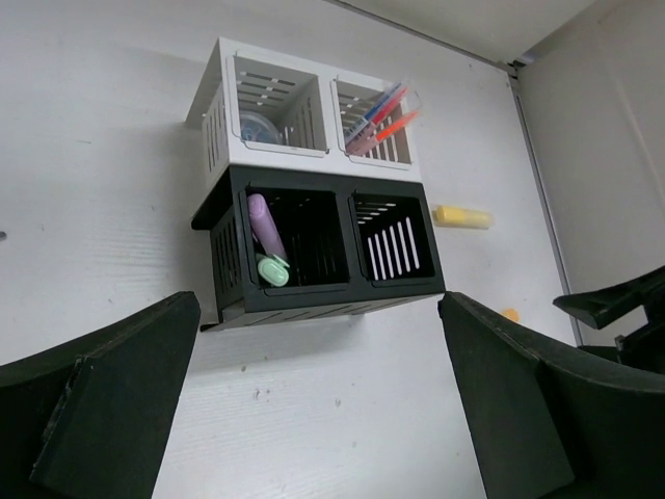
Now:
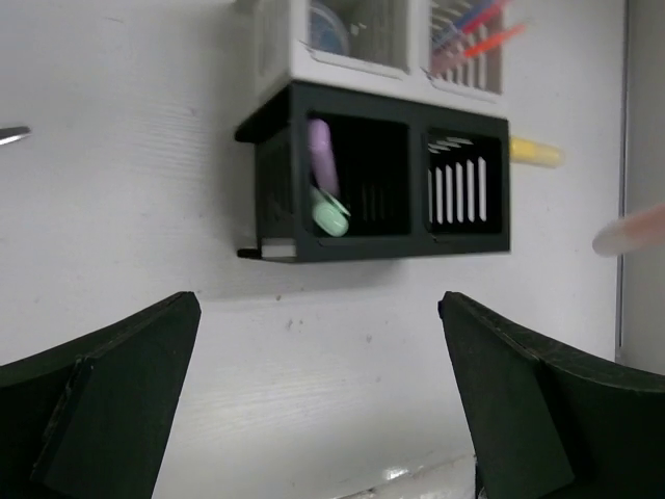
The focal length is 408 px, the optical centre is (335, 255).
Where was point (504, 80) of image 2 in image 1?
[411, 153]
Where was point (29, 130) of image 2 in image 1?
[5, 235]
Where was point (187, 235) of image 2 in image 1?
hidden
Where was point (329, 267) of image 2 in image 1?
[290, 335]
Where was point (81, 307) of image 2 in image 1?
hidden
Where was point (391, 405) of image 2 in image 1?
[371, 472]
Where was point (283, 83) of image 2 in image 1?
[223, 170]
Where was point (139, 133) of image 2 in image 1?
[105, 229]
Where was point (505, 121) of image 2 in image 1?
[419, 184]
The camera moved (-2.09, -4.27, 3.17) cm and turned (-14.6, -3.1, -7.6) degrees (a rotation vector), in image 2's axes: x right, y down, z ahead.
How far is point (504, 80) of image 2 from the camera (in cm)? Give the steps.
In image 1: (411, 153)
Lens distortion: small
Corrected for the turn = (411, 153) rotated by (14.6, 3.1, 7.6) degrees = (465, 45)
Parallax in x = 465 - 504 = -39 px
Pixels from centre = 465 - 335 = 130 px
Depth = (focal length × move right - pixels from centre × move ahead) / parallax = (408 × (-2.09) - 130 × 3.17) / (-39) = (-852.72 - 412.1) / (-39) = -1264.82 / (-39) = 32.4 cm
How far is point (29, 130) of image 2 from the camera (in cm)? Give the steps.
In image 1: (5, 235)
Lens distortion: small
Corrected for the turn = (5, 235) rotated by (14.6, 3.1, 7.6) degrees = (34, 87)
Parallax in y = 87 - 130 = -43 px
Pixels from centre = 87 - 255 = -168 px
Depth = (focal length × move down - pixels from centre × move ahead) / parallax = (408 × (-4.27) - (-168) × 3.17) / (-43) = (-1742.16 - (-532.56)) / (-43) = -1209.6 / (-43) = 28.1 cm
